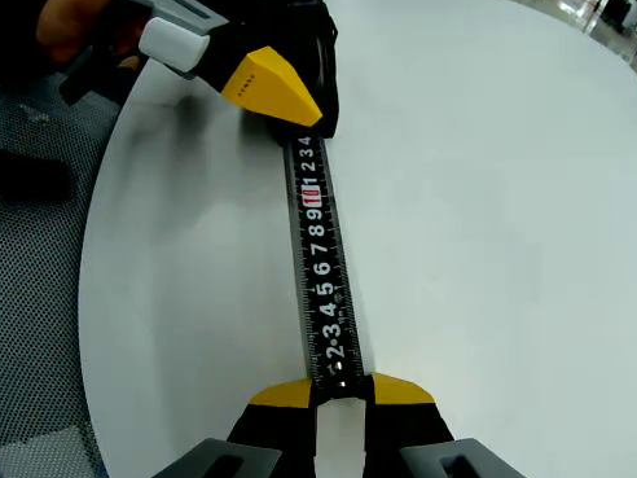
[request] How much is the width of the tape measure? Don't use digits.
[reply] one inch
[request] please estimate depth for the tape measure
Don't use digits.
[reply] five inches
